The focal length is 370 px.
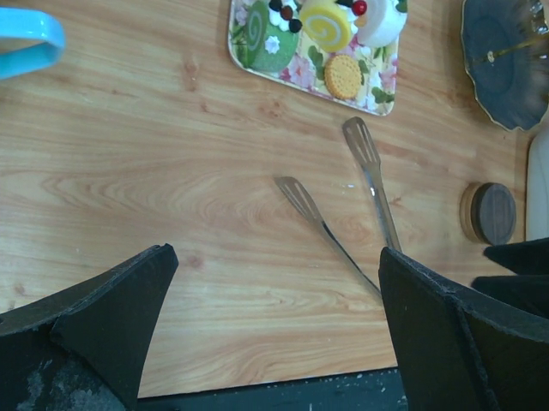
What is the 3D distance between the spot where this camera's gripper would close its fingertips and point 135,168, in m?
0.204

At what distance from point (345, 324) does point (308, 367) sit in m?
0.064

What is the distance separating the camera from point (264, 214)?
36.9cm

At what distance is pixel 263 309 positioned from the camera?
0.366 m

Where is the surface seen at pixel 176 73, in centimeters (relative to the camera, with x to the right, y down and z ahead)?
(-8.7, -11.7, 32.9)

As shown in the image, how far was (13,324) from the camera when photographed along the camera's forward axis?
0.230 feet

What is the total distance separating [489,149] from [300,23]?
0.396 meters

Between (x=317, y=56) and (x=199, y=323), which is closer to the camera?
(x=199, y=323)

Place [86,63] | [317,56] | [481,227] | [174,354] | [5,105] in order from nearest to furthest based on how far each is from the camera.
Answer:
[5,105] < [86,63] < [174,354] < [317,56] < [481,227]

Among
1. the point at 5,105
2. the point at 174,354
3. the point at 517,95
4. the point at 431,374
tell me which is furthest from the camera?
the point at 517,95

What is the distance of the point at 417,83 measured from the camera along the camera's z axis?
19.15 inches

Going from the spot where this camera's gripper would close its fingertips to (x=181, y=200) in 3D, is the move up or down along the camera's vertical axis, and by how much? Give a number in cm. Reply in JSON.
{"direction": "up", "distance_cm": 2.3}

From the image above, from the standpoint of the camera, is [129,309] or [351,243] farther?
[351,243]

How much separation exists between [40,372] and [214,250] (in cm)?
27.6

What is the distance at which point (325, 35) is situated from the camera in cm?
38.6

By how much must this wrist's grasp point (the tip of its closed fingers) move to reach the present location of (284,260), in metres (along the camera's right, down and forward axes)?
(0.011, 0.038, 0.230)

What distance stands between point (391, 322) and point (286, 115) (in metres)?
0.290

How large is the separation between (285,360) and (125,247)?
0.196 meters

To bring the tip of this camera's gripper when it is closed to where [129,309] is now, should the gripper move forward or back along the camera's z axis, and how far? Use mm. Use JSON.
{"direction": "back", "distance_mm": 40}

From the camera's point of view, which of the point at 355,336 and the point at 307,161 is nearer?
the point at 307,161

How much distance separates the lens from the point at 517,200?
0.600 metres

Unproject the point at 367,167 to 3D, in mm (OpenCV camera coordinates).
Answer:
(110, -45, 438)

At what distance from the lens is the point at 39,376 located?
67mm

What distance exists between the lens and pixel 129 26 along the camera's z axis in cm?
31.0

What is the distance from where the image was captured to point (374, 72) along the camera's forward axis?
0.444 metres

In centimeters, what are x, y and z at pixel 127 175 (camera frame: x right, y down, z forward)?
(-12.2, -2.4, 30.6)

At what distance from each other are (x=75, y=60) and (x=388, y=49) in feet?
1.128
